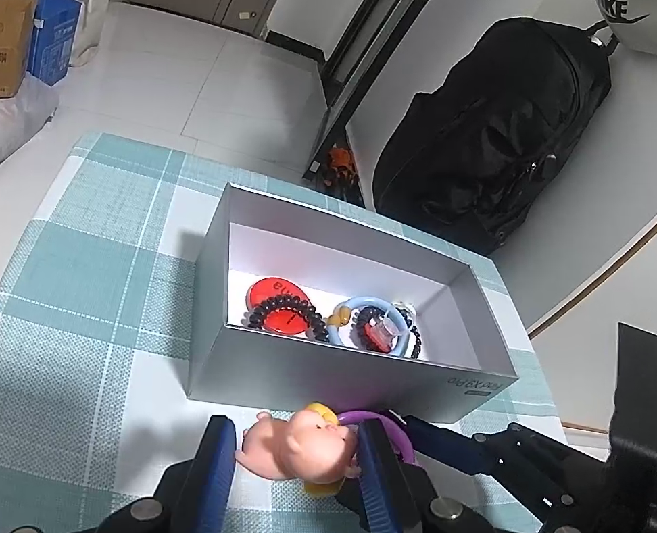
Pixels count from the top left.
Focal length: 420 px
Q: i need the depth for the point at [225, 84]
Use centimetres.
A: 147.5 cm, roughly.
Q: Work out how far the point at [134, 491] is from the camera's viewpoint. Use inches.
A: 5.5 in from the camera.
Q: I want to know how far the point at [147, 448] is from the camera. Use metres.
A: Looks like 0.158 m.
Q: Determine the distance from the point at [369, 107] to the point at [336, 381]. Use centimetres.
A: The distance is about 131.0 cm.
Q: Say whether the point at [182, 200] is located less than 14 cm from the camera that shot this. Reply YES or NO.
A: NO
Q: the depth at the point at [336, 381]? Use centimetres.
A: That's 19.0 cm.
